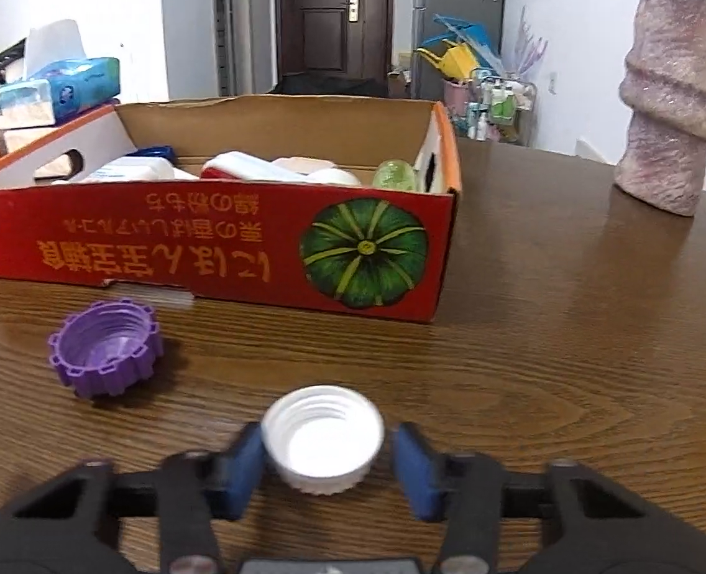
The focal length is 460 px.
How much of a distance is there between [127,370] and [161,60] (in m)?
2.820

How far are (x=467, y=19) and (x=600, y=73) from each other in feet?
5.607

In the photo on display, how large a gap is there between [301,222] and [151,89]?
2835 mm

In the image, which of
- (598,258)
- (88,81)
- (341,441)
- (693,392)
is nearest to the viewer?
(341,441)

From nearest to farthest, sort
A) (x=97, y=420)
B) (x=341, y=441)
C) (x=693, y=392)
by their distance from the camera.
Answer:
(x=341, y=441)
(x=97, y=420)
(x=693, y=392)

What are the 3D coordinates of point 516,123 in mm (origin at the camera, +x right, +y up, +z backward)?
(705, 713, -1828)

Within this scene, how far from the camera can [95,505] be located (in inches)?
2.53

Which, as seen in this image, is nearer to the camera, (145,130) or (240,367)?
(240,367)

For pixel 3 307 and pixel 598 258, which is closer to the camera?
pixel 3 307

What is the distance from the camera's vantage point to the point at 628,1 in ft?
2.924

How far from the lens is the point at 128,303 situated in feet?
0.681

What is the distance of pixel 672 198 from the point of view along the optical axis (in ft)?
1.309

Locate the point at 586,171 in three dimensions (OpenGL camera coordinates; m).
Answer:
(0.276, 0.140, -0.486)

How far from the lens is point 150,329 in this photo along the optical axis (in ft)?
0.628

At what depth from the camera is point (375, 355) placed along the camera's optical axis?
8.41 inches

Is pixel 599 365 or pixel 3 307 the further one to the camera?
pixel 3 307

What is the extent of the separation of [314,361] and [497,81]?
74.76 inches

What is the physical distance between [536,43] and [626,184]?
1728 mm

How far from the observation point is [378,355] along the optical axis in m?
0.214

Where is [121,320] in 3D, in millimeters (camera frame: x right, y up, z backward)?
(-111, -15, -203)

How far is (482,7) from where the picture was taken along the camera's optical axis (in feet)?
7.971

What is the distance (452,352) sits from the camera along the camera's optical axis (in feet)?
0.711

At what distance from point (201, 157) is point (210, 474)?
401mm
